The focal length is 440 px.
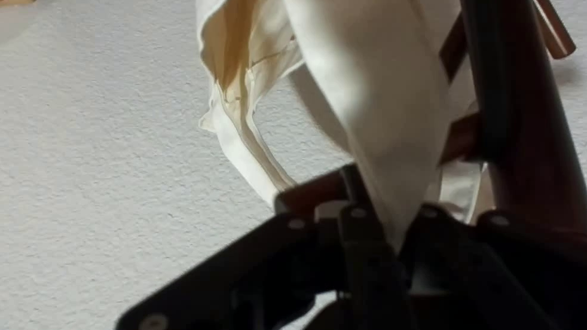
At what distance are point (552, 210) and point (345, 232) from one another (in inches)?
5.34

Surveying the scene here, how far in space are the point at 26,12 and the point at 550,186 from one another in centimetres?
81.2

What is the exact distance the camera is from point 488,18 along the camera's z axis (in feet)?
0.821

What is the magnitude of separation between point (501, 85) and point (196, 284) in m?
0.197

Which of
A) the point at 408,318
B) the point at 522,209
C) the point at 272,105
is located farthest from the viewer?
the point at 272,105

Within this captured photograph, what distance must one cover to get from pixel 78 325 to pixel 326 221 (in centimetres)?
41.2

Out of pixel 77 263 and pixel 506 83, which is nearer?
pixel 506 83

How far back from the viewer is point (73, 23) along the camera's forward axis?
689 millimetres

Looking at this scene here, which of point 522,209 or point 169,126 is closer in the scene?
point 522,209

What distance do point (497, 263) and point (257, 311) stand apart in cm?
5.6

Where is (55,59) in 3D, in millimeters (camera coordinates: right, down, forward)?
(-358, -159, 653)

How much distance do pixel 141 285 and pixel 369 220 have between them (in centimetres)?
39.1

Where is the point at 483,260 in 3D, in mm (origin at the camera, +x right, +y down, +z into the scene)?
(42, 21, 98)

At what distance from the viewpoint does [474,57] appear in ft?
0.799

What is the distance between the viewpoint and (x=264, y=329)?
111 millimetres

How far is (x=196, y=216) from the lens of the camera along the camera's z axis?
48.4cm

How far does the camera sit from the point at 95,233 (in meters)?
0.494

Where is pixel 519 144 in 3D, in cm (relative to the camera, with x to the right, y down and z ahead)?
(11.2, -1.0, 21.9)

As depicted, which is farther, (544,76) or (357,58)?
(544,76)

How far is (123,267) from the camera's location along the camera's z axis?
18.42 inches

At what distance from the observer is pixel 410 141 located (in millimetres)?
152

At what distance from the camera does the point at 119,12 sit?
0.685m

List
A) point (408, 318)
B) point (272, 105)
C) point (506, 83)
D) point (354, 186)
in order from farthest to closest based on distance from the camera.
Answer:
point (272, 105) → point (506, 83) → point (354, 186) → point (408, 318)
